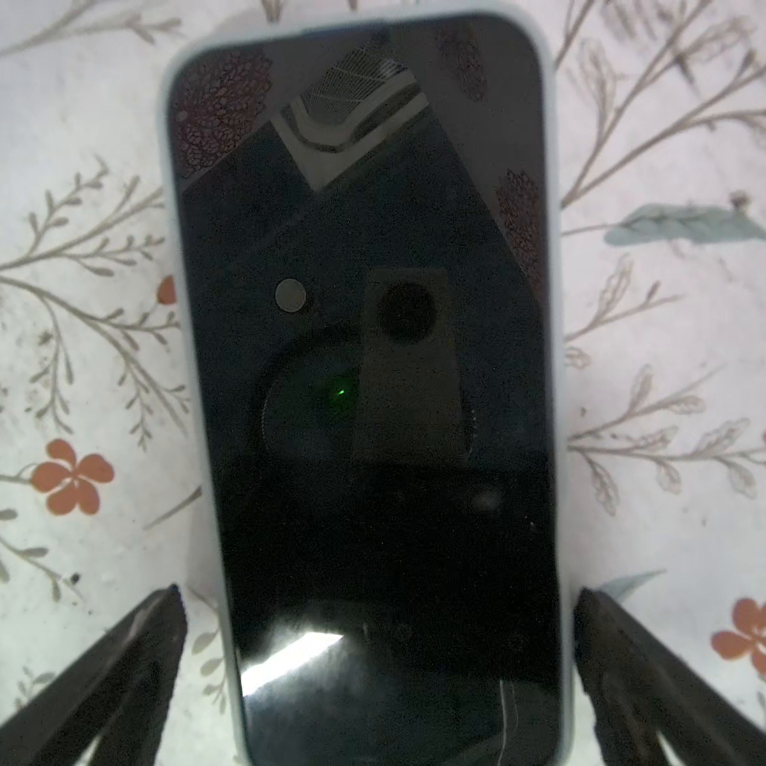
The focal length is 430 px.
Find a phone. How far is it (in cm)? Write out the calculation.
Location: (362, 171)
Opposite edges: (195, 397), (556, 382)
Size in pixels = sqrt((556 - 195)**2 + (397 - 382)**2) = 361 px
True size ~ 7.3 cm
Depth = focal length * true size / size in pixels = 430 * 7.3 / 361 = 8.7 cm
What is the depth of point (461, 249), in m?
0.082
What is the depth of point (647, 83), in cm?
8.7
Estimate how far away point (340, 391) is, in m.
0.086
